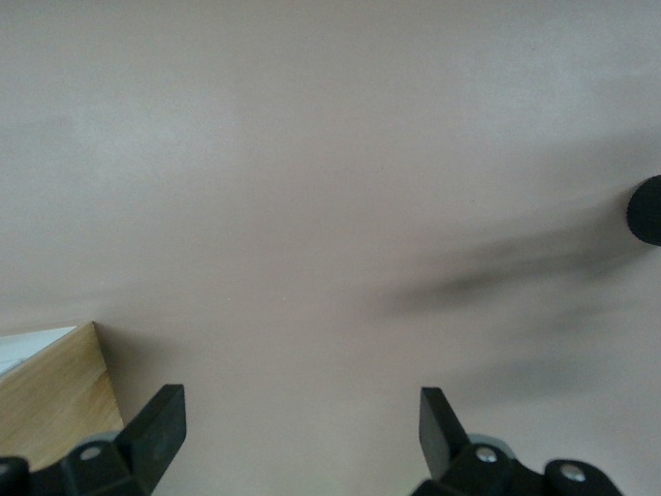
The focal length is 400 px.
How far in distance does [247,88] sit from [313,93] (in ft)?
0.270

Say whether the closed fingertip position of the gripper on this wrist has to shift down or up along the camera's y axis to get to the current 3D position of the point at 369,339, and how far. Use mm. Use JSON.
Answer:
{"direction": "down", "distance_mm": 68}

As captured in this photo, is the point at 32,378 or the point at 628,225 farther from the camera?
the point at 628,225

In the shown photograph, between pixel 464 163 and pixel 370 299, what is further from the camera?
pixel 370 299

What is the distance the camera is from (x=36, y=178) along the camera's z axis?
0.514m

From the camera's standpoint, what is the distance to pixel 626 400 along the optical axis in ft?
1.945

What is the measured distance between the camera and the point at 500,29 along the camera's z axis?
48.2 cm

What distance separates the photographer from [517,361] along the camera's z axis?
577 mm

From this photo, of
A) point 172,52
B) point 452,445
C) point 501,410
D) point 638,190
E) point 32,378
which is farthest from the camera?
point 501,410

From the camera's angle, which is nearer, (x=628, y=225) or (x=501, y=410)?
(x=628, y=225)

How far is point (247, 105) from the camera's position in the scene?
0.498 m

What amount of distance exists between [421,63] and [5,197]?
0.563 m

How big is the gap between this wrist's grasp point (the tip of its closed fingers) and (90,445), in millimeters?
80

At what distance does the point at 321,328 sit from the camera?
0.564 metres

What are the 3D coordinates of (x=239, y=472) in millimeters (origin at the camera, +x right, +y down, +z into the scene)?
(-146, 345, 614)

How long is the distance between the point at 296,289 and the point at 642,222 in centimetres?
46.9

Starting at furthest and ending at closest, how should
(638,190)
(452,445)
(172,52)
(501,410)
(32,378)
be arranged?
(501,410) > (638,190) > (172,52) > (32,378) > (452,445)

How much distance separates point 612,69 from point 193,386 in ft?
2.306

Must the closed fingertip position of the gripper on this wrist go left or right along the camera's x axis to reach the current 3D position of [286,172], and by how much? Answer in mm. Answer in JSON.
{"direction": "left", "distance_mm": 49}

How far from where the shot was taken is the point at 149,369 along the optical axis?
1.884 feet

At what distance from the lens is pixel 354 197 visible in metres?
0.525

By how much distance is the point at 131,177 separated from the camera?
0.516 m

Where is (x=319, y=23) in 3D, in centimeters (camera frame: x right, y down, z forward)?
(-1.6, -27.3, 47.9)

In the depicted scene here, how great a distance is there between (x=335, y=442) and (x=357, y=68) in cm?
52.9

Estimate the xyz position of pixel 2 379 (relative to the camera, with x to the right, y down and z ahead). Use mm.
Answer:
(-342, 134, 410)

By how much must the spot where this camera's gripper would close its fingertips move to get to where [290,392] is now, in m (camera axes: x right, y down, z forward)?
(-0.051, 0.149, 0.421)

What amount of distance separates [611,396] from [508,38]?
20.82 inches
